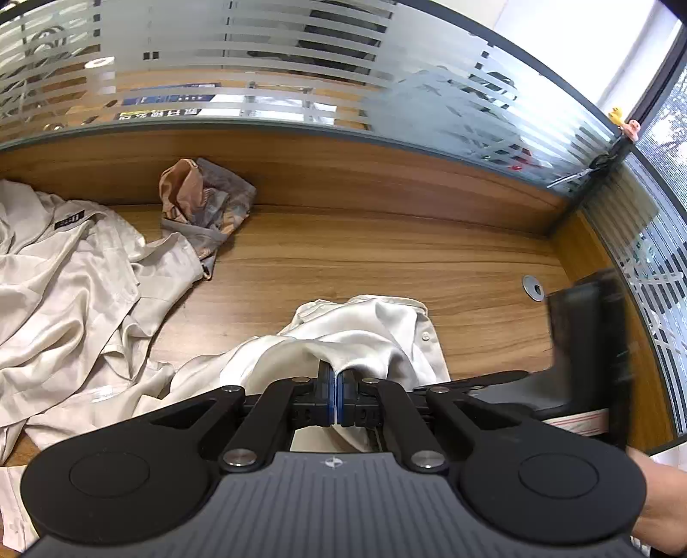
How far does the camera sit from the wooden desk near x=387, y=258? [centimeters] 48.3
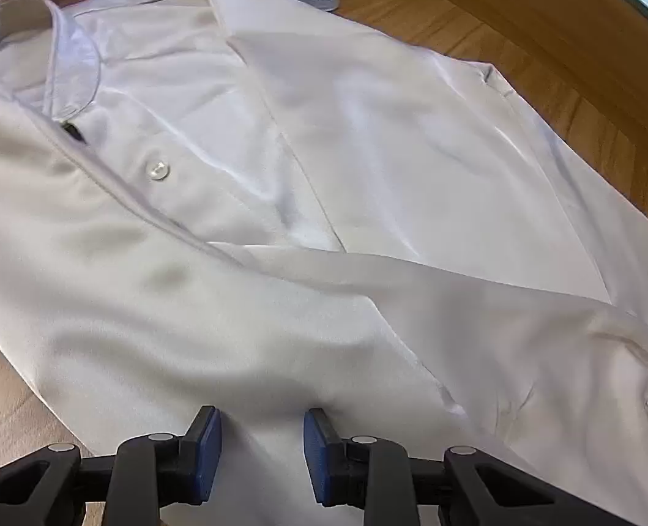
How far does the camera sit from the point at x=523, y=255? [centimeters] 24.8
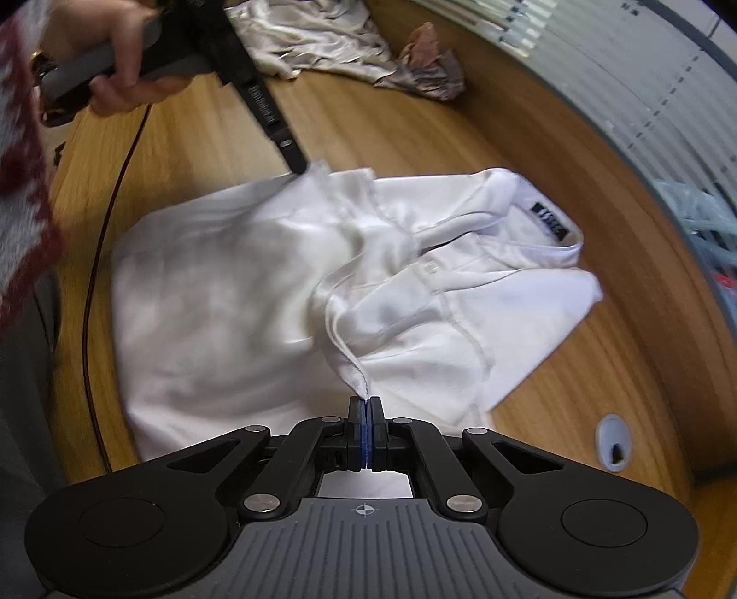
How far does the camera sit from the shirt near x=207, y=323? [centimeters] 19.7
